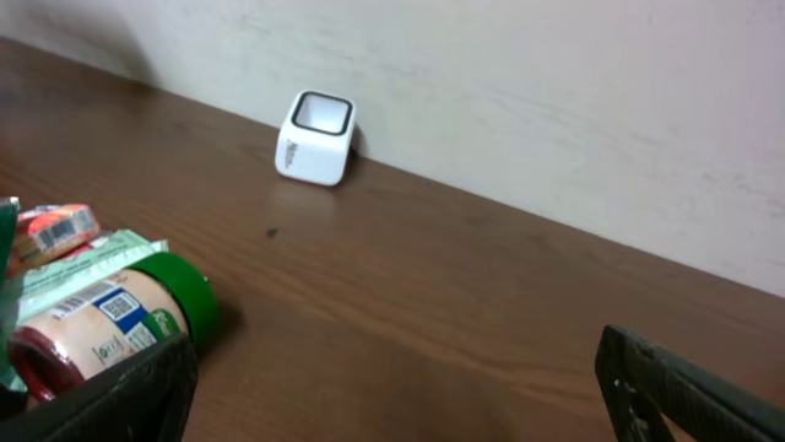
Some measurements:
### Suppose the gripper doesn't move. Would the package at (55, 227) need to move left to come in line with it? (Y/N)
N

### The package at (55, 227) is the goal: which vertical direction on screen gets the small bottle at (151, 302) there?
up

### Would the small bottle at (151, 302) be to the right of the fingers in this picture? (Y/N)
N

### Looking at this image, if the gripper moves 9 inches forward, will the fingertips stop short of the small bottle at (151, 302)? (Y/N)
N

